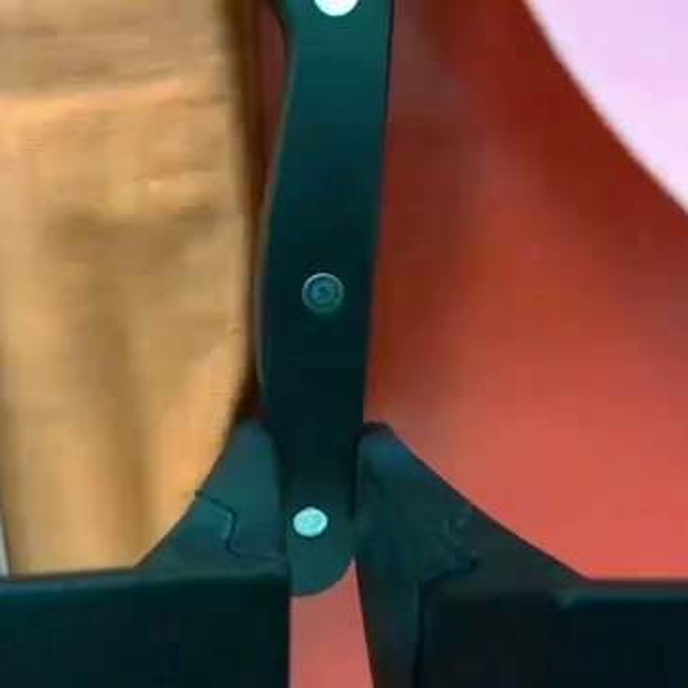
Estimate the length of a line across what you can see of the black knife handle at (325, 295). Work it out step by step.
True size ~ 1.7 cm
Edge pixels: (257, 292), (369, 298)
Size in the image = sqrt((369 - 257)**2 + (298 - 292)**2) = 112 px
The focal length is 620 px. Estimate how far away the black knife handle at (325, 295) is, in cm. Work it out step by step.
Distance from the camera = focal length * true size / size in the image = 620 * 1.7 / 112 = 9.4 cm
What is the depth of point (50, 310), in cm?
10.7
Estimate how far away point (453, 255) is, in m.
0.113
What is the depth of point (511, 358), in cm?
11.7
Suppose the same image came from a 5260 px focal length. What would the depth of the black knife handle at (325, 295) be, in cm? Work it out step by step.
Distance from the camera = focal length * true size / size in the image = 5260 * 1.7 / 112 = 79.8 cm
